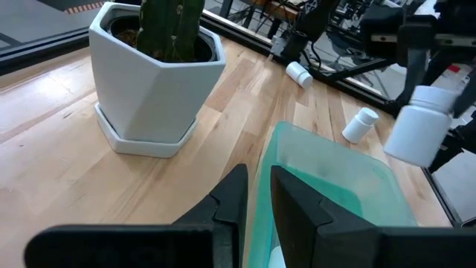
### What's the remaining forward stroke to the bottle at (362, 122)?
0.363m along the approach axis.

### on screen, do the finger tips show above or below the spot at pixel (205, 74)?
The finger tips appear below the spot at pixel (205, 74) in the 2D image.

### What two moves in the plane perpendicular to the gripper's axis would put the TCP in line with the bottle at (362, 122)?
You'd move 0.233m to the right and 0.082m down.

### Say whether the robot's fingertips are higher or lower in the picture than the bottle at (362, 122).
The robot's fingertips are lower in the picture.

